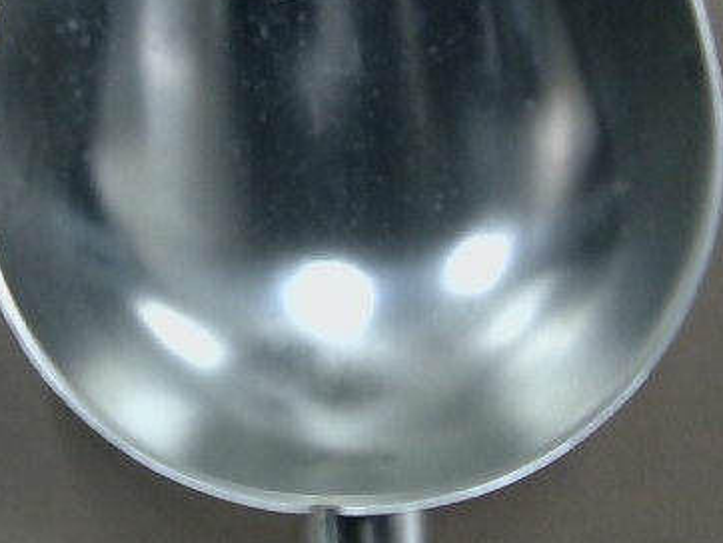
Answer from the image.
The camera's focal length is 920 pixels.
the spot at (448, 242) z-depth (centimeters) = 16.1
distance camera to the spot at (326, 524) (centimeters) = 17.0
camera depth of the spot at (640, 72) (centimeters) = 15.9
the spot at (326, 524)–the spot at (640, 72) distance (centimeters) = 9.6
camera range to the spot at (714, 252) (centimeters) = 17.0
